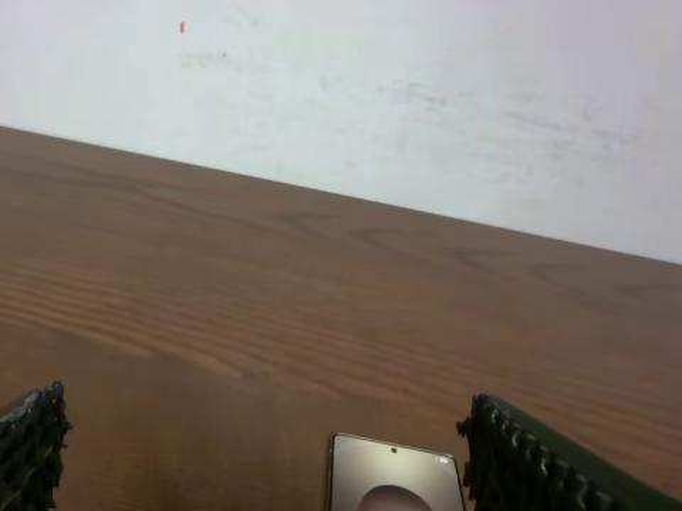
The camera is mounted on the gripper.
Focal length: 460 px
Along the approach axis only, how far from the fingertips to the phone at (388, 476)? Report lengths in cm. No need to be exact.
11
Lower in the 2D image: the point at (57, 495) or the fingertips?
the point at (57, 495)
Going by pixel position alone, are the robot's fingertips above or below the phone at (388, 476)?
above
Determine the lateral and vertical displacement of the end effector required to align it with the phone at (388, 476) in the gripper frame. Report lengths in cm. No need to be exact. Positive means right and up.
6, -16
